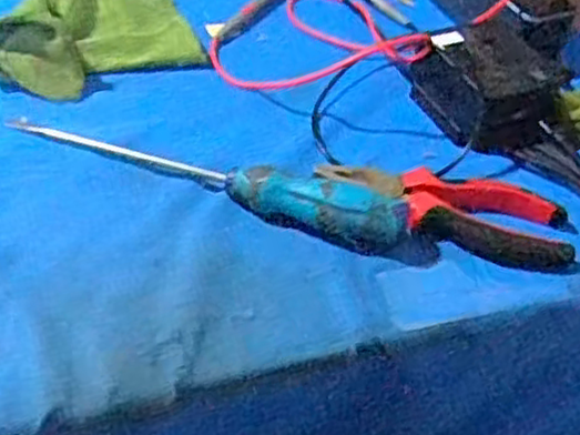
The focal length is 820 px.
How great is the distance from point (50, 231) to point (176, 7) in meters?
0.240

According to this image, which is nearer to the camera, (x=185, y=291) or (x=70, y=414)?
(x=70, y=414)

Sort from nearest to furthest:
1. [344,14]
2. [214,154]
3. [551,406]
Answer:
[214,154] < [551,406] < [344,14]

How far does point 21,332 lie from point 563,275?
30.9cm

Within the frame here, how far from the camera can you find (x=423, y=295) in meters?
0.468

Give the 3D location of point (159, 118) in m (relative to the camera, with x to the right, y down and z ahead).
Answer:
(-0.086, -0.065, 0.538)

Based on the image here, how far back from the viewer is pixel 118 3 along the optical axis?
24.09 inches

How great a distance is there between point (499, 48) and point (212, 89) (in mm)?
205

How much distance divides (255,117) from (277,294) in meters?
0.149

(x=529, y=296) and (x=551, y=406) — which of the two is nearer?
(x=529, y=296)

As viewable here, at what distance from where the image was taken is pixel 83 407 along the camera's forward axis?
38.5 cm

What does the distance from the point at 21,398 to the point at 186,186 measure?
161 millimetres

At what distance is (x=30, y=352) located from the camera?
0.398 metres

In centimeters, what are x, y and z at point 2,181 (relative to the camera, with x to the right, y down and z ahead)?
(-16.7, -2.1, 47.6)

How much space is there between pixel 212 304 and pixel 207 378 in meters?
0.044

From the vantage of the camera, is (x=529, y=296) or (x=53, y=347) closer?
(x=53, y=347)

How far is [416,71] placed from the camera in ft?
1.900

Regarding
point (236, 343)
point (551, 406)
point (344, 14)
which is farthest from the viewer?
point (344, 14)

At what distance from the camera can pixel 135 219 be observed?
0.468 metres

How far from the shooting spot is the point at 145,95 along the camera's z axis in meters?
0.548

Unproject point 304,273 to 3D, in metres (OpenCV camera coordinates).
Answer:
(0.008, 0.032, 0.460)

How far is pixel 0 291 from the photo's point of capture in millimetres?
419

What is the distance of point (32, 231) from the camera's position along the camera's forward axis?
453mm
